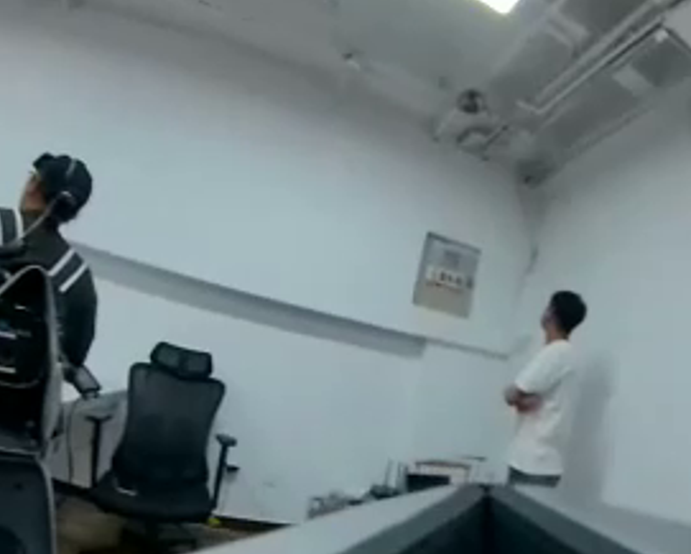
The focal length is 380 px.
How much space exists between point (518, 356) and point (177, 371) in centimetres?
230.1

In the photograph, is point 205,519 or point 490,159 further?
point 490,159

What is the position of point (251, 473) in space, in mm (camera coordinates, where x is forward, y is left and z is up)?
(2353, 648, -1218)

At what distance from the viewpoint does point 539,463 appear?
4.934 ft

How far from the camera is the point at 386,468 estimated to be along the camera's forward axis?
8.177 ft

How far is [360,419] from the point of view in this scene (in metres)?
2.54

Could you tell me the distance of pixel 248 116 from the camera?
8.814 feet

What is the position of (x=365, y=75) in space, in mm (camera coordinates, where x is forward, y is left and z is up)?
(2743, -88, 1494)

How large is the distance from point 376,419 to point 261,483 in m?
0.85

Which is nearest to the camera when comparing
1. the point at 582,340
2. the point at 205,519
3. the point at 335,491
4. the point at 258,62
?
the point at 205,519

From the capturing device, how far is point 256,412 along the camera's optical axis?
2428 millimetres

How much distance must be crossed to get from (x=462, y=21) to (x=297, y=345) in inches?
91.32

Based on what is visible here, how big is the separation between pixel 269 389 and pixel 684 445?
2.37 meters

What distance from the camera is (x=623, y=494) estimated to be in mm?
1434

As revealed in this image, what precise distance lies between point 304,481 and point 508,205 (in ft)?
8.60

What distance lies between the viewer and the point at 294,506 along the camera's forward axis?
7.707 ft

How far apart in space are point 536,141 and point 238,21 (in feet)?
7.95

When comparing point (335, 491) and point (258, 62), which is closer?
point (335, 491)

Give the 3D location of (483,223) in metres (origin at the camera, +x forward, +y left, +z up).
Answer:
(2.915, -1.075, 0.443)

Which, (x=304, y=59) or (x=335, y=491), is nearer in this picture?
(x=335, y=491)

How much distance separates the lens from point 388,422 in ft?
8.39

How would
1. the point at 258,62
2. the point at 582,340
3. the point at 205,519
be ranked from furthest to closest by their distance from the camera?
the point at 258,62 → the point at 582,340 → the point at 205,519

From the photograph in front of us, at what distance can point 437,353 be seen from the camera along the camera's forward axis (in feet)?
8.78
